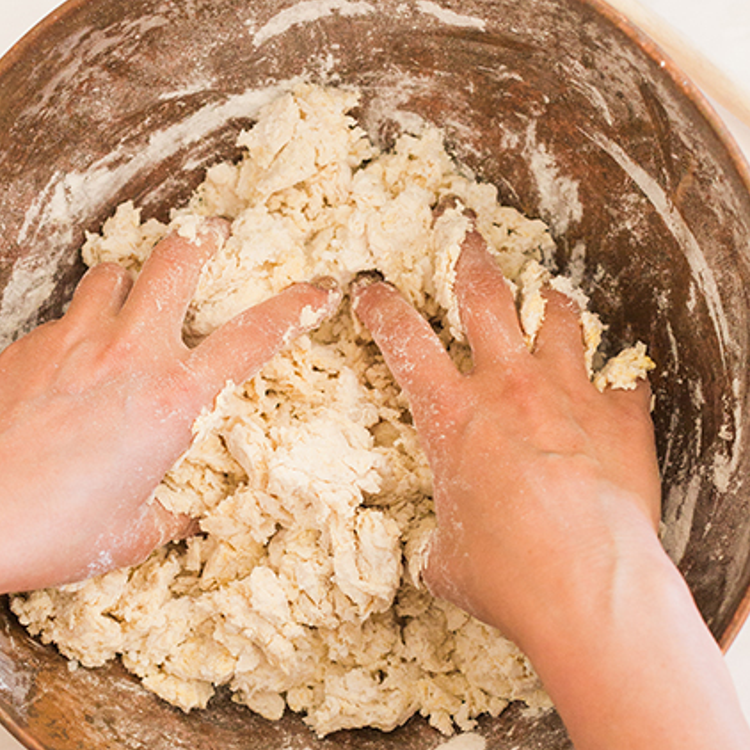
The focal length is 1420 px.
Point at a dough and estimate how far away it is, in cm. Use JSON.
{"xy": [313, 446], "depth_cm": 55.0}
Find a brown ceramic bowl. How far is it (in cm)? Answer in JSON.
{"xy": [512, 132], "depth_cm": 57.6}
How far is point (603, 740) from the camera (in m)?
0.453
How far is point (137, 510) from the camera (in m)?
0.547
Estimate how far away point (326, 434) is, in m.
0.556
